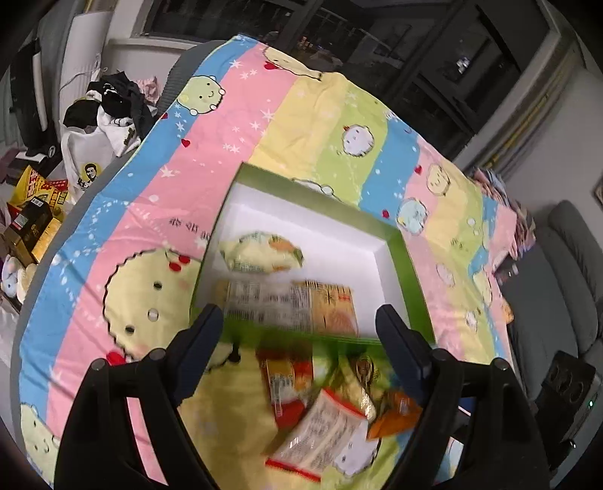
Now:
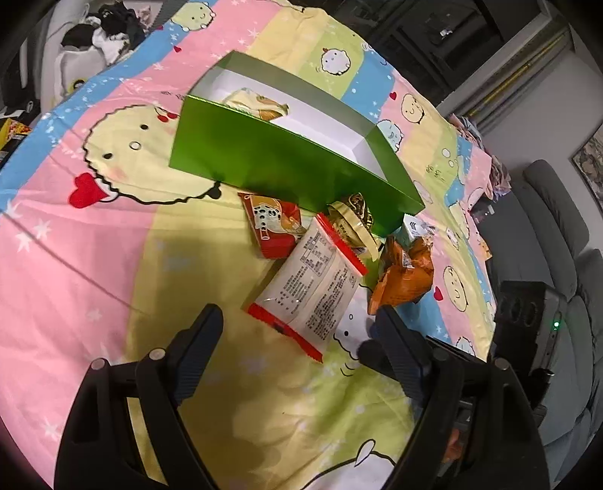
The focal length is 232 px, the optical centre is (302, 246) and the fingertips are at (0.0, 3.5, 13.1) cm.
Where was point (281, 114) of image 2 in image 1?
[295, 267]
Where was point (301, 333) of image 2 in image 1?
[304, 470]
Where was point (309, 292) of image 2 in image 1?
[313, 448]
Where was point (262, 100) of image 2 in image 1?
[275, 243]
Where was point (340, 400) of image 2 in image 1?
out of view
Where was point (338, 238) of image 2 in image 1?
[342, 401]
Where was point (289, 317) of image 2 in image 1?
[295, 463]
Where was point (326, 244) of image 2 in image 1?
[329, 413]
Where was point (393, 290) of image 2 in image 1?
[389, 426]
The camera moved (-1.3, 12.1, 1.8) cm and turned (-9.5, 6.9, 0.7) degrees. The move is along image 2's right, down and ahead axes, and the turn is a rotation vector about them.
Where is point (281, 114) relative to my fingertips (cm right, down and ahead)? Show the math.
Same point in image 1: (295, 267)
Lens distortion: too large to triangulate
Estimated depth ≈ 21.7 cm
Right of the camera ≈ -2.2 cm
Down from the camera ≈ -14.0 cm
From the fingertips = (right, down, depth) − fingertips = (-2.2, -14.0, 21.7) − (0.0, 3.5, 13.1) = (-2.2, -17.5, 8.6) cm
Would closing now pinch that exact spot? no
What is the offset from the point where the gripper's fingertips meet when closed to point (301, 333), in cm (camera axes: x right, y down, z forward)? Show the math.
Same point in image 1: (304, 470)
Lens distortion: too large to triangulate
Estimated depth ≈ 14.9 cm
Right of the camera ≈ -0.1 cm
Down from the camera ≈ 5.9 cm
From the fingertips = (right, down, depth) − fingertips = (-0.1, 5.9, 14.9) − (0.0, 3.5, 13.1) = (-0.1, 2.4, 1.8) cm
Would closing now pinch that exact spot? no
